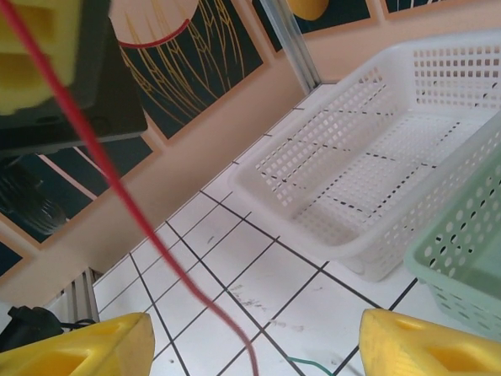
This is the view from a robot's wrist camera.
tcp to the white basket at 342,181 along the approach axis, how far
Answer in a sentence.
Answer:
For the fingertips to be even with the white basket at 342,181, the arm must advance 0.395m.
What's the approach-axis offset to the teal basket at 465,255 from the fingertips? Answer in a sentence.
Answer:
The teal basket at 465,255 lies ahead of the gripper tips, along the gripper axis, by 0.180m.
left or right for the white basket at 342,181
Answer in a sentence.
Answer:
With the gripper as reference, the white basket at 342,181 sits to the right.
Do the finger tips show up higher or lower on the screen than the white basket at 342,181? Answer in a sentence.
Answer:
The finger tips are lower in the photo.
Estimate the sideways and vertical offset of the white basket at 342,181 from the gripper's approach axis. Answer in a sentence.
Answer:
The in-plane displacement from the gripper axis to the white basket at 342,181 amounts to 0.136m to the right and 0.118m down.
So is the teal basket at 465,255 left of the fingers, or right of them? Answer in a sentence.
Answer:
To center on the teal basket at 465,255, the arm must translate right.
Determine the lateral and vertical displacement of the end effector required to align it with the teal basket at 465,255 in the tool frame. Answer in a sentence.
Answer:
The alignment correction needed for the teal basket at 465,255 in gripper coordinates is 0.193m to the right and 0.100m down.
